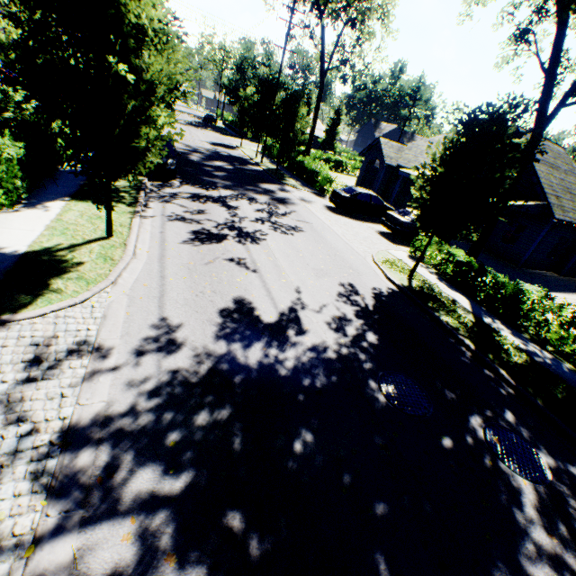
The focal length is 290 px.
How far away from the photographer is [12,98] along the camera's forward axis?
14.0m

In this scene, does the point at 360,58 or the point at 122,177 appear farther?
the point at 360,58

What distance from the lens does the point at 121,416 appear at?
4.01m

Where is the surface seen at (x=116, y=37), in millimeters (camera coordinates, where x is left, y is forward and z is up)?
(3472, 5832, 5076)

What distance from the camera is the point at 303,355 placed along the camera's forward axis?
20.0ft

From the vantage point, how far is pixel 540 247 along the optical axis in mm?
18625

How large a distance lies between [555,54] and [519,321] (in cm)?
924

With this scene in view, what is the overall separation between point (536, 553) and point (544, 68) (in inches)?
586

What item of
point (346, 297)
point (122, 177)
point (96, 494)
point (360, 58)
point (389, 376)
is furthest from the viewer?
point (360, 58)

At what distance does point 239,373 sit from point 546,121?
1443 cm

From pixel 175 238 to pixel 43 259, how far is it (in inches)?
141

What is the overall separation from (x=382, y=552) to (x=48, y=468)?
406cm

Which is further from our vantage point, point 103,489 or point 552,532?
point 552,532

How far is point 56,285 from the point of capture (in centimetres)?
580

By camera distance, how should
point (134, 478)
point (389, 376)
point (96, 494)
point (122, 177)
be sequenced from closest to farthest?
point (96, 494)
point (134, 478)
point (389, 376)
point (122, 177)

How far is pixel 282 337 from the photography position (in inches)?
253

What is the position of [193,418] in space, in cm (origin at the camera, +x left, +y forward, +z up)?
(140, 426, -194)

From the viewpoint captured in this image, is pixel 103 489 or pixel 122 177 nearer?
pixel 103 489

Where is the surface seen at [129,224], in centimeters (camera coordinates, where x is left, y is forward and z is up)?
(498, 903, 199)

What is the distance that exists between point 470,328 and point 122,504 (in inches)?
381

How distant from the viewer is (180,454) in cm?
379

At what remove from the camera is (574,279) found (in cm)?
2070

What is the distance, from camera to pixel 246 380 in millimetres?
5141
